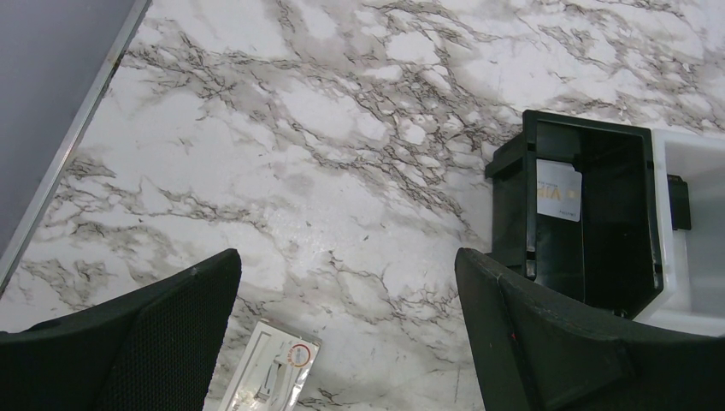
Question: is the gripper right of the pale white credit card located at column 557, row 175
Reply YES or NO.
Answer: NO

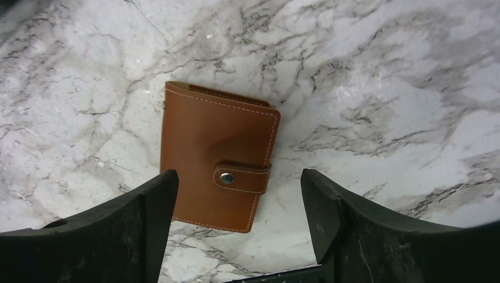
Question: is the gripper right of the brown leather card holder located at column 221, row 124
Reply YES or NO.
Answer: YES

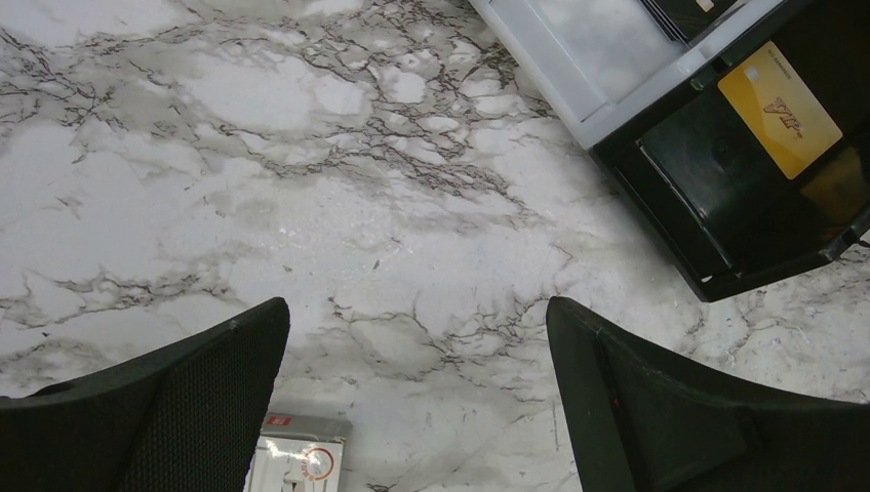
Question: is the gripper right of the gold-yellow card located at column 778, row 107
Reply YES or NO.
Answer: NO

